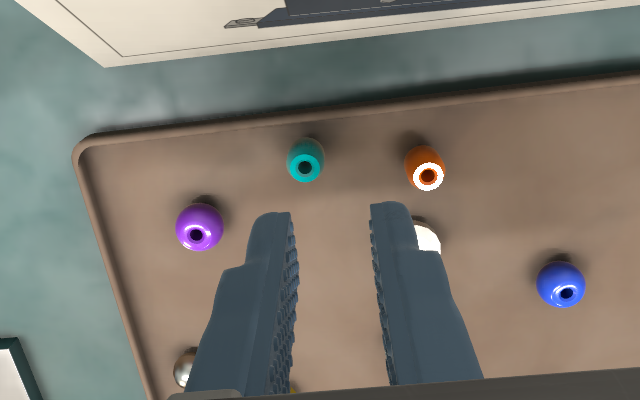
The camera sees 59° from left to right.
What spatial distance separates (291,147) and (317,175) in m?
0.01

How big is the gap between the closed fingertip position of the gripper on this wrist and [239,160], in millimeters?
55

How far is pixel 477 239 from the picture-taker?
213 mm

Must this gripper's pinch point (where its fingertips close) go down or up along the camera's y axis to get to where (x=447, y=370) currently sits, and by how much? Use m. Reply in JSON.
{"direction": "down", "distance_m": 0.017}

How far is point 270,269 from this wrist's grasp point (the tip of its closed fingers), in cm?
3.6

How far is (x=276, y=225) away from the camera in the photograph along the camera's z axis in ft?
0.50

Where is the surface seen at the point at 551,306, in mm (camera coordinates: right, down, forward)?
(91, 42, 225)

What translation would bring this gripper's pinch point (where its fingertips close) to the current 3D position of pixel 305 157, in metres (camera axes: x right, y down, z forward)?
(-0.008, -0.024, 0.019)

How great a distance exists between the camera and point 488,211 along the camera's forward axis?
20.8 centimetres

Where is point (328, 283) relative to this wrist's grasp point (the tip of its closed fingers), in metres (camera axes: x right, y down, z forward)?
(0.000, 0.022, 0.058)

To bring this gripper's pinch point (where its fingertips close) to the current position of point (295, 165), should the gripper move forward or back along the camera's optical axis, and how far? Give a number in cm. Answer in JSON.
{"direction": "forward", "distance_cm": 2.0}

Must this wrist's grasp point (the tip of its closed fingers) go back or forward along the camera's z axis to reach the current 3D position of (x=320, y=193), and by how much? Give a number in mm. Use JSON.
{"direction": "forward", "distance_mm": 42}

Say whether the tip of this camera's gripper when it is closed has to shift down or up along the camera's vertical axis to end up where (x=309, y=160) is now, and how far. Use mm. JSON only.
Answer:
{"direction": "up", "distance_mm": 23}

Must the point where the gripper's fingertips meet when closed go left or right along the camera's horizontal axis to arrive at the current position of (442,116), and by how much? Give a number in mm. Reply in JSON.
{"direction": "right", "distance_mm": 38}

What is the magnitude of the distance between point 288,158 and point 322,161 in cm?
1.1

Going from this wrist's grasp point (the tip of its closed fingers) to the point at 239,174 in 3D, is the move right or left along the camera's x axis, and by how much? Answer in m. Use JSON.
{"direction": "left", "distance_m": 0.032}

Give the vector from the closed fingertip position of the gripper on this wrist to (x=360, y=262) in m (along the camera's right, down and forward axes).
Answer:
(0.012, 0.013, 0.054)

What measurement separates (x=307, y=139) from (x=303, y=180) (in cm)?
1.5

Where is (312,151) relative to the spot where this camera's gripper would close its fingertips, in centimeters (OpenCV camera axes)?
(-0.6, -2.6, 2.0)

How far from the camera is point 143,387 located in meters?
0.23
